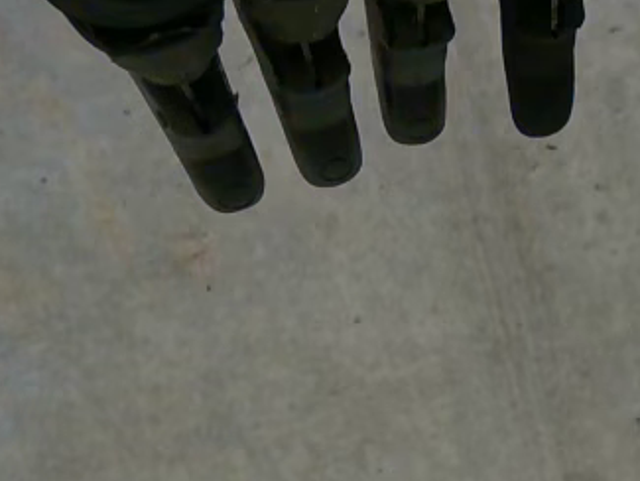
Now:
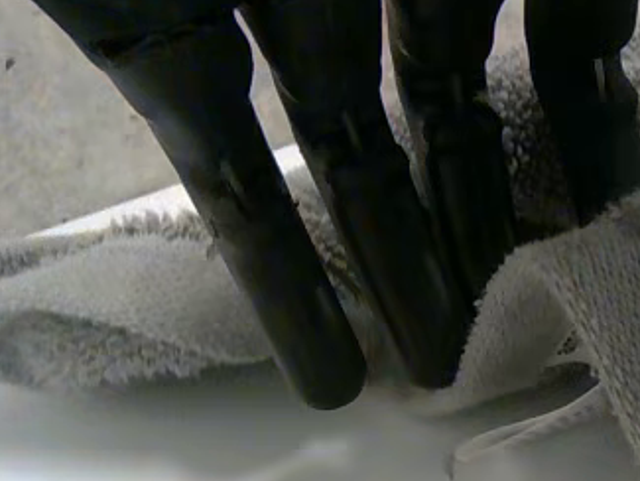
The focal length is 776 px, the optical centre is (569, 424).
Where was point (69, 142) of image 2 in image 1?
out of view
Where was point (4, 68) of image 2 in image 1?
out of view
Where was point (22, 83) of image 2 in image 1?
out of view
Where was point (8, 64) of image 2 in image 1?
out of view
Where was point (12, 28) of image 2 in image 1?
out of view
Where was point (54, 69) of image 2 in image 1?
out of view
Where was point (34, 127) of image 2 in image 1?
out of view
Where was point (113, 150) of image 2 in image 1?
out of view
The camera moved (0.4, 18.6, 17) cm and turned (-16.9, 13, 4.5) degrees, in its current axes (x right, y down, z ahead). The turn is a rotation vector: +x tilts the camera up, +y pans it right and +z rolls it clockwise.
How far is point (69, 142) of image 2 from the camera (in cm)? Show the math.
Same point in image 1: out of view, so can't triangulate
Depth ~ 52.9 cm
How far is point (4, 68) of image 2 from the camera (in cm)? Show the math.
Same point in image 1: out of view, so can't triangulate
Depth ~ 49.8 cm
